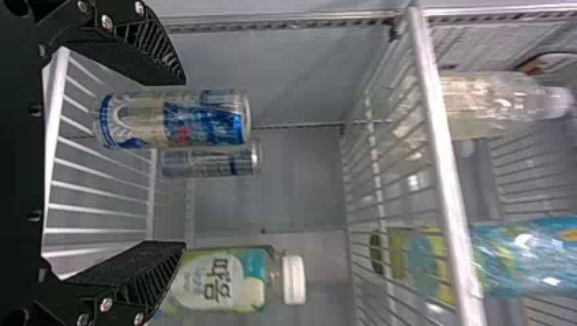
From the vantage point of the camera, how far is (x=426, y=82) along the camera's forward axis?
0.214 m

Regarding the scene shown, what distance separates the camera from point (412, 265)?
275 millimetres

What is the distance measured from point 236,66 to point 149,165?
6.87 inches

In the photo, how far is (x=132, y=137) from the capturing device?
264mm

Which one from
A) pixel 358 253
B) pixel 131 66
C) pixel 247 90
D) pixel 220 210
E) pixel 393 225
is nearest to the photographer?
pixel 131 66

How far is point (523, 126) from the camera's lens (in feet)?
0.858

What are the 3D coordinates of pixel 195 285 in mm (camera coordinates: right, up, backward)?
(-74, -98, -238)

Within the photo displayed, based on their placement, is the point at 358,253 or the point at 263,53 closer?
the point at 263,53

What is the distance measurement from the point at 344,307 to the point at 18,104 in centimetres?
53.3

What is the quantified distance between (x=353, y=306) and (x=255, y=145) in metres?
0.323

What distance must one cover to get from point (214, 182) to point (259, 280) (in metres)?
0.337

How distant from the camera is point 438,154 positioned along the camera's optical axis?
202mm

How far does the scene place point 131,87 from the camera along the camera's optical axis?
0.348 metres

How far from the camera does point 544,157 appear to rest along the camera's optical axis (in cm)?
45.4

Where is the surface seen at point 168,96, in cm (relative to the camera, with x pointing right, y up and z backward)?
(-10.8, 6.0, -26.7)

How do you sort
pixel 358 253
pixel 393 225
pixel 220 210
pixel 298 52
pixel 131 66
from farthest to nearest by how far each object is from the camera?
1. pixel 220 210
2. pixel 358 253
3. pixel 393 225
4. pixel 298 52
5. pixel 131 66

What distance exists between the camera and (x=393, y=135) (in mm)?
299

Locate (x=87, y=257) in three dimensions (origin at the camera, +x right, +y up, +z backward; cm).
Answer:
(-17.2, -8.1, -25.5)

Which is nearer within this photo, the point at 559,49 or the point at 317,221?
the point at 559,49

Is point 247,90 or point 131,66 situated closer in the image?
point 131,66

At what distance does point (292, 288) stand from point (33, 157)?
0.212m

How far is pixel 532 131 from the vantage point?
46.1 cm

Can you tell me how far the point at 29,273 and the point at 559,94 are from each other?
377mm
